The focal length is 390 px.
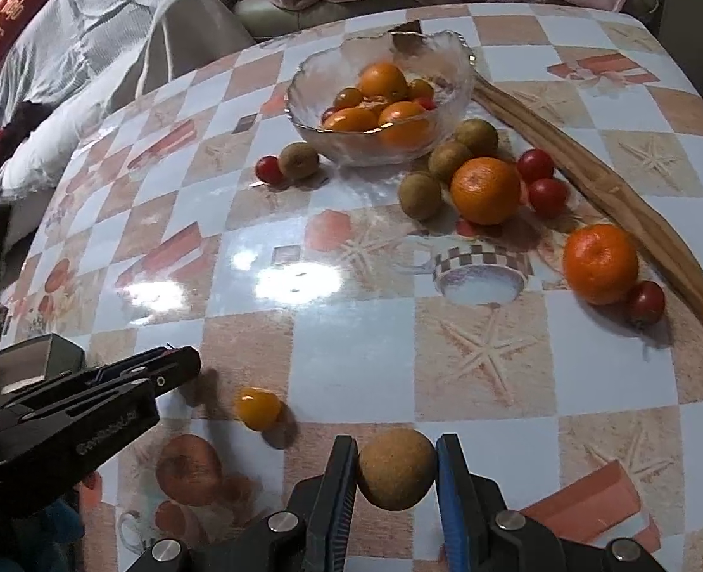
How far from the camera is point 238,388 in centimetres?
20.5

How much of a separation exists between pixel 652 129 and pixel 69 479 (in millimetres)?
374

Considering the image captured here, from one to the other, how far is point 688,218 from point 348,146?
0.688 ft

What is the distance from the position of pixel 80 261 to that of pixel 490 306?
1.243ft

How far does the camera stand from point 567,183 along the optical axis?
204mm

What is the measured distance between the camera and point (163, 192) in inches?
12.69

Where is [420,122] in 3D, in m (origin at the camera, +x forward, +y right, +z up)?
(0.196, 0.034, 0.089)

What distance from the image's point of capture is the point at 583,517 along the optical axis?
0.407ft

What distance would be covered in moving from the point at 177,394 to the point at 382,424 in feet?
0.430

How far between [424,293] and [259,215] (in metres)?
0.130

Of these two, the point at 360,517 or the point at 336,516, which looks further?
the point at 360,517

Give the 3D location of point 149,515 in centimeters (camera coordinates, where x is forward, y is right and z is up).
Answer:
(18.6, -13.0, -13.3)

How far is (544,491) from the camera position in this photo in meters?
0.136

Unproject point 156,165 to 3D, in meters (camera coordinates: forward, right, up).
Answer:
(0.353, -0.200, 0.129)

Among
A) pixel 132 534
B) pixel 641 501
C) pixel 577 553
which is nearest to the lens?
pixel 577 553

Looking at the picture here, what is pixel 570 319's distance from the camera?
168mm

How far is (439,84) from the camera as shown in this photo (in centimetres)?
26.1

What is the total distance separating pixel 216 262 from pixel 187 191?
9.8 cm

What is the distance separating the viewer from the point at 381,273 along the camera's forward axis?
0.211 m

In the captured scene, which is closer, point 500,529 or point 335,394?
point 500,529

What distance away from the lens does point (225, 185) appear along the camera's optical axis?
0.292 meters

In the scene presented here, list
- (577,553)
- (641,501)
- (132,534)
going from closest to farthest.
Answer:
(577,553)
(641,501)
(132,534)
